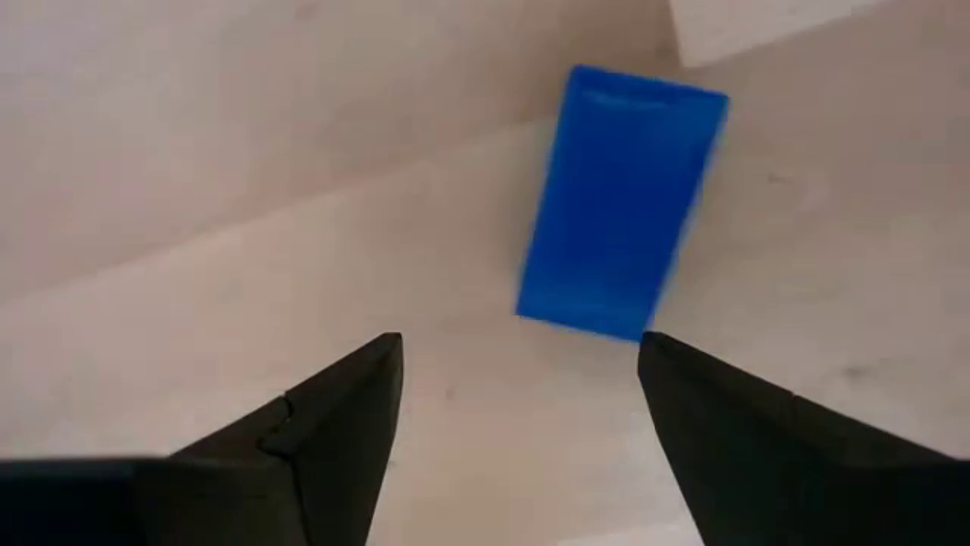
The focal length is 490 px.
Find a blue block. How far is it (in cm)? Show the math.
Position in the image: (638, 122)
Edges: (592, 330), (651, 79)
Span in pixels = √((651 − 592)² + (330 − 79)²) = 258 px
Real span ≈ 5.9 cm
Distance from the camera = focal length × real span ÷ span in pixels = 490 × 5.9 ÷ 258 = 11.2 cm
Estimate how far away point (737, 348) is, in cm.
14.0
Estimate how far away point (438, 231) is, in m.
0.137
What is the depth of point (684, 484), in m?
0.089
